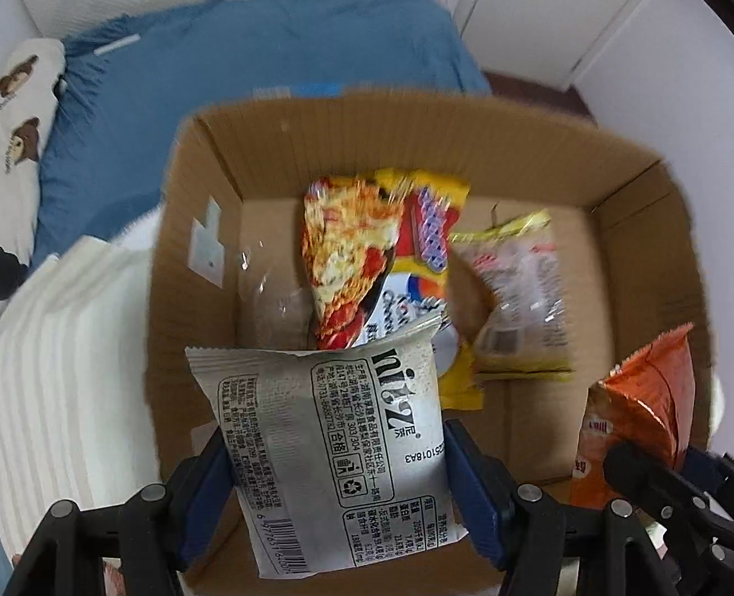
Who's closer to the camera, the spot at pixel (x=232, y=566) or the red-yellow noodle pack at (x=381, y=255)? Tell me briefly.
That's the spot at pixel (x=232, y=566).

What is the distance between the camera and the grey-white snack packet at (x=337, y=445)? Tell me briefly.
Somewhere near 9.2 cm.

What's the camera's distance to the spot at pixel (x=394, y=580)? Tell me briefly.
11.2 cm from the camera.

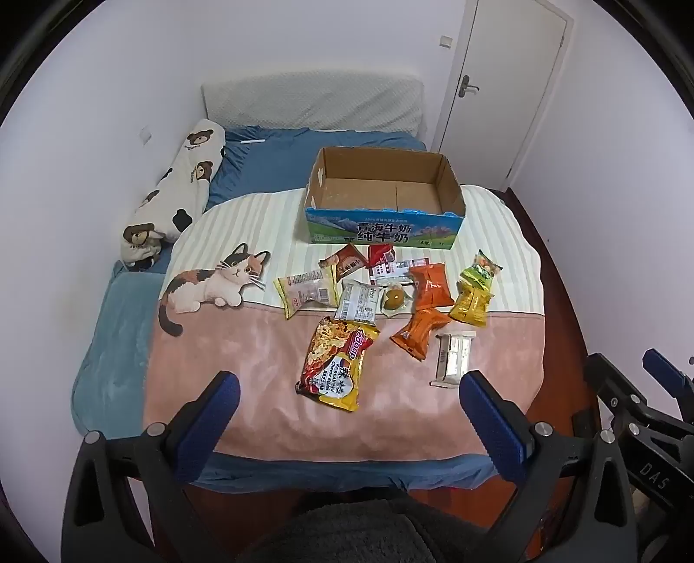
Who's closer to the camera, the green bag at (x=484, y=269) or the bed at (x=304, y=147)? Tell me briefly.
That's the green bag.

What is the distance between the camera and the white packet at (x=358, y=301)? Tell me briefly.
Somewhere near 44.9 cm.

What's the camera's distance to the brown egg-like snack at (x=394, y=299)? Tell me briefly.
44.7 cm from the camera.

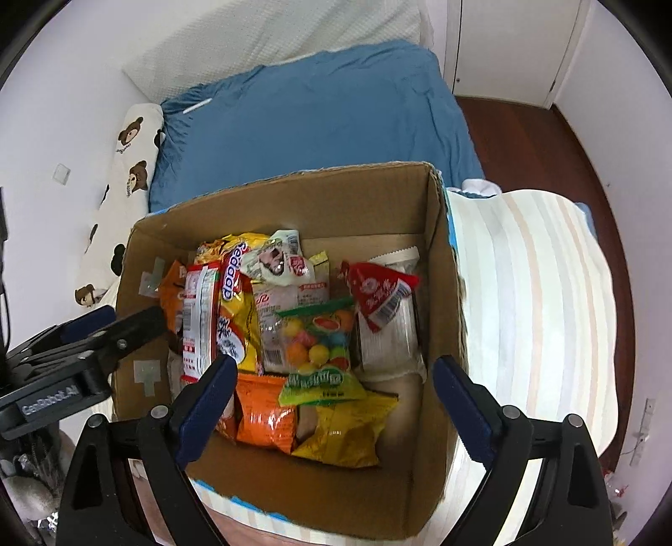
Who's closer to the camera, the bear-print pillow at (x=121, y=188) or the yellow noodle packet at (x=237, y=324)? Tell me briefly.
That's the yellow noodle packet.

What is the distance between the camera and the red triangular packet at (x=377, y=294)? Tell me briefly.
Somewhere near 17.7 cm.

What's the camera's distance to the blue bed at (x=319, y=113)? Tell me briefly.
79.4 cm from the camera.

